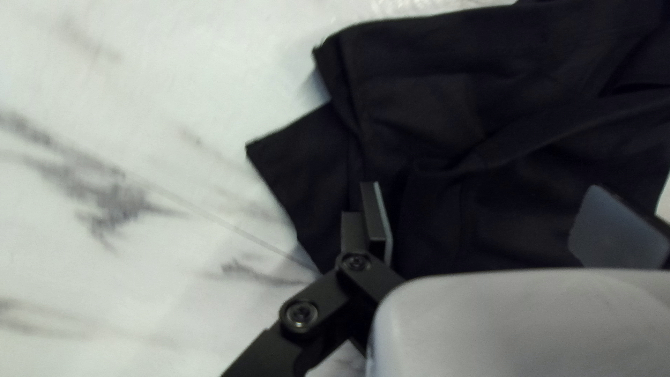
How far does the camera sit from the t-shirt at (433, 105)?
8.4 in or so.
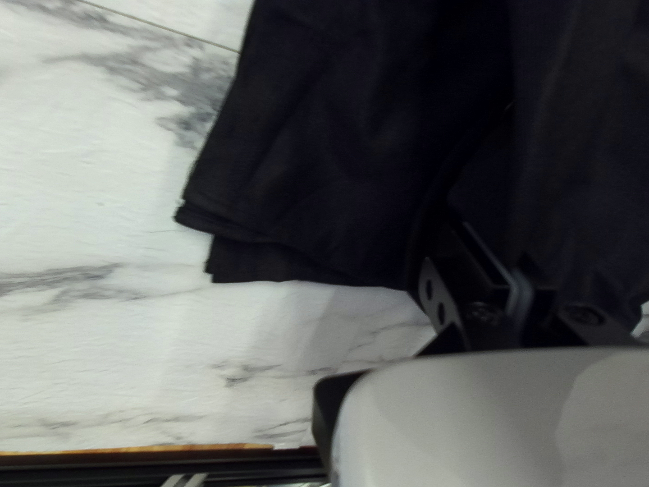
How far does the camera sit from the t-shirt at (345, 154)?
9.8 in or so.
